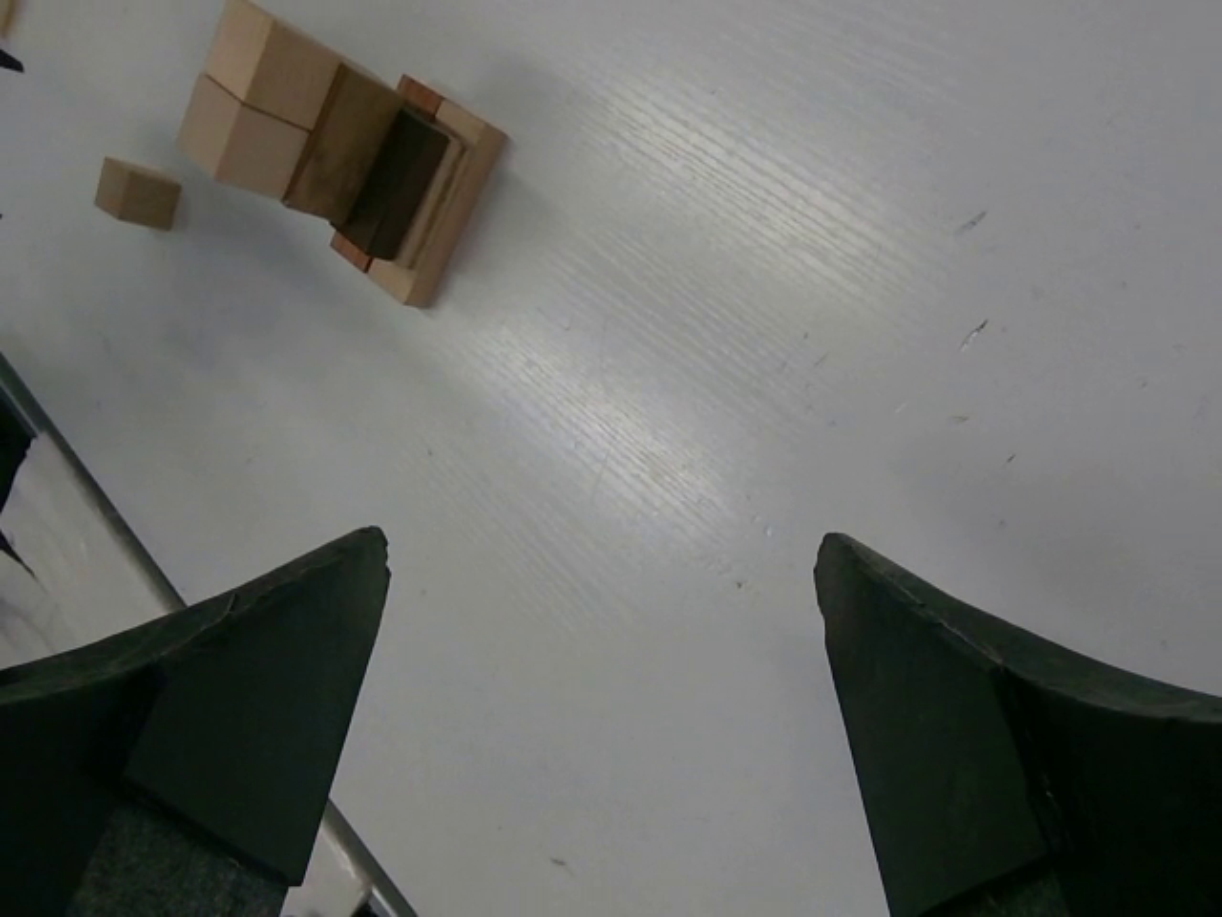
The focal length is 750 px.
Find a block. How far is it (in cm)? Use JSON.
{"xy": [138, 195], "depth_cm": 43.3}
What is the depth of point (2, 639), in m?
0.590
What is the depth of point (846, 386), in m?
0.267
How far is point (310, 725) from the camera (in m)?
0.115
